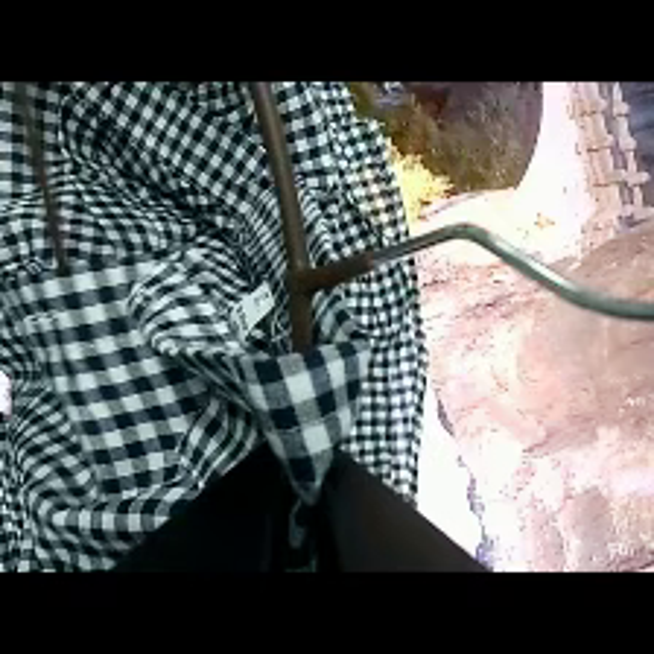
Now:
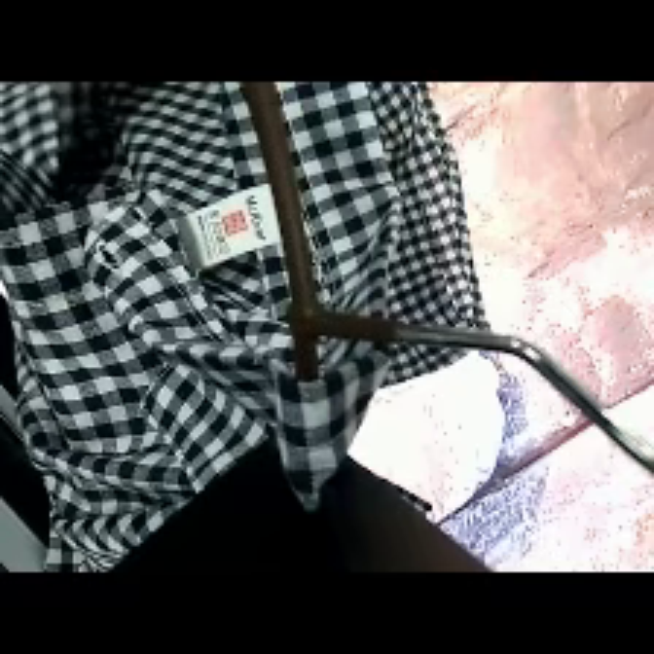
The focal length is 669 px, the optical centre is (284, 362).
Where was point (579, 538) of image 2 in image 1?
out of view
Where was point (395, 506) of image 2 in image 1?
on the gripper
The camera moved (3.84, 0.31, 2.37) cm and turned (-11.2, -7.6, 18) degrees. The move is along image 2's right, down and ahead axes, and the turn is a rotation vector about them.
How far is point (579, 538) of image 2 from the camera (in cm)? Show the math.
Match in image 1: out of view, so can't triangulate
Estimated depth ≈ 49.6 cm
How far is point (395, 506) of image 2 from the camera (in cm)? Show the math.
Match in image 1: it moves with the camera, so can't triangulate
Estimated depth ≈ 12.7 cm
